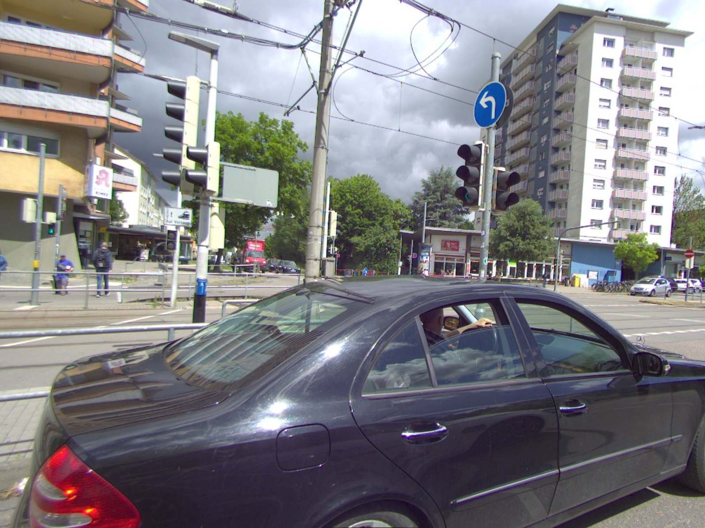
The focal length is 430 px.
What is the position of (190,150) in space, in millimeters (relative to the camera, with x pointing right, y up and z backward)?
(-1909, 1290, -5264)

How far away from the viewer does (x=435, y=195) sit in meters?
75.6

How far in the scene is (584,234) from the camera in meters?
59.9

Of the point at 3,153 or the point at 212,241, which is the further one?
the point at 3,153

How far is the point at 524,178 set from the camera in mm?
74568

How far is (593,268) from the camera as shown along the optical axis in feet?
166

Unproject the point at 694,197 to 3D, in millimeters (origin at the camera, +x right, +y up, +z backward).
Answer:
(61108, 11435, -74184)

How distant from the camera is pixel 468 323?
12.4 feet

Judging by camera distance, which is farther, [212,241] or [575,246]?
[575,246]

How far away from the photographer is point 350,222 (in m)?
59.9

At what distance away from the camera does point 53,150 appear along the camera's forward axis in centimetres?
2273

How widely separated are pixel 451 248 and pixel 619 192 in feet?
86.5

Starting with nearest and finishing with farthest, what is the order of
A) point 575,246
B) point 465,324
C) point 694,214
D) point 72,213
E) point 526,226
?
point 465,324 < point 72,213 < point 526,226 < point 575,246 < point 694,214

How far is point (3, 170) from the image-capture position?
20954 mm

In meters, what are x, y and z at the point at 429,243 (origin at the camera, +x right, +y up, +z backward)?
(10.28, 2.57, -56.72)

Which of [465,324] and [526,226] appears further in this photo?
[526,226]

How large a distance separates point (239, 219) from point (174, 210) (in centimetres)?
1538

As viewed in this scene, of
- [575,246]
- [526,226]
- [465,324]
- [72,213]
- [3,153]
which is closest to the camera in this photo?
[465,324]

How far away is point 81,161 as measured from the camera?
22145mm

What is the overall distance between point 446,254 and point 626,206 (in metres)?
27.8

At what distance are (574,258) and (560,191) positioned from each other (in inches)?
477

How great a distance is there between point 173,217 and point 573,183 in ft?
204

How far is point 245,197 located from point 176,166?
35.9 inches
